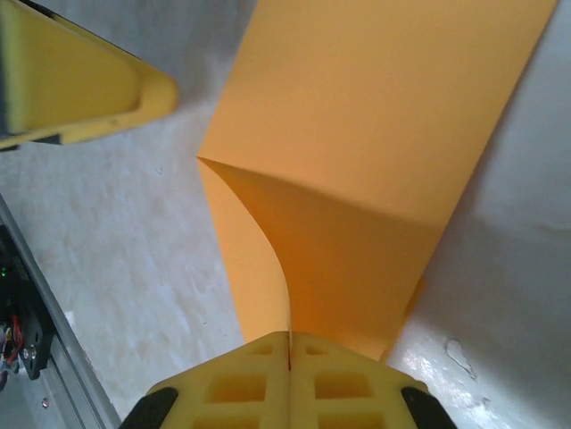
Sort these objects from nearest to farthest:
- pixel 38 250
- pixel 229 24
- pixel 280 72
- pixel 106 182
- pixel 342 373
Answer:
pixel 342 373, pixel 280 72, pixel 229 24, pixel 106 182, pixel 38 250

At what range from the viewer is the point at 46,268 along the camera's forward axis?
33.4 centimetres

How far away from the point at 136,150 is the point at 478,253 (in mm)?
205

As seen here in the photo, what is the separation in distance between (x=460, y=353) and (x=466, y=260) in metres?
0.029

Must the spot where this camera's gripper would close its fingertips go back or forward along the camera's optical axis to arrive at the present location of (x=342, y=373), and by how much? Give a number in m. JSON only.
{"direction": "back", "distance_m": 0.023}

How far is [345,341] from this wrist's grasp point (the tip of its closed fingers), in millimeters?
38

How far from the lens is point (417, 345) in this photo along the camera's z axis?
116mm

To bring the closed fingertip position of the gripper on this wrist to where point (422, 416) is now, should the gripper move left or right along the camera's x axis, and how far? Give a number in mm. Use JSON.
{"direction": "right", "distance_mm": 21}

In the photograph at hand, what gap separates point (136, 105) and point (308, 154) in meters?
0.064

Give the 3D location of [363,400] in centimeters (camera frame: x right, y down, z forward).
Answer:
(1.3, 3.1, 6.0)

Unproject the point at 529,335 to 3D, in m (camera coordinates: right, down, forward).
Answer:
(0.068, 0.032, 0.096)

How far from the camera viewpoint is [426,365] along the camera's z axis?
0.114 m

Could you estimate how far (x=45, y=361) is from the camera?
0.337 meters

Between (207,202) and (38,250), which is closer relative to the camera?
(207,202)

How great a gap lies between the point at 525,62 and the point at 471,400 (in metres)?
0.099

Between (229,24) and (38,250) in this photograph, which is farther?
(38,250)

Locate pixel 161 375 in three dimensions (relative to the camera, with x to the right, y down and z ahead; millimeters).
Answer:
(-76, 95, 212)

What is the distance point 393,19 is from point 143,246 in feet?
0.610

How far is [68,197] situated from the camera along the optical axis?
0.980 feet

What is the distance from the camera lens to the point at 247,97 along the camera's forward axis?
6.27 inches

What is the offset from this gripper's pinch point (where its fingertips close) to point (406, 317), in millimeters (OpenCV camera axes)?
(40, -2, 25)

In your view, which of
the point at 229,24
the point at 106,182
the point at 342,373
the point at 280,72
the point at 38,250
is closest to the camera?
the point at 342,373

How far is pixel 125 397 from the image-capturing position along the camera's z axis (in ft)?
0.788

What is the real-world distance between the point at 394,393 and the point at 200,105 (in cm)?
16.6

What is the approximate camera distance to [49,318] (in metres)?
0.330

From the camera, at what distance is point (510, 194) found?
9.9 cm

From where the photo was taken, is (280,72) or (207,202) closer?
(280,72)
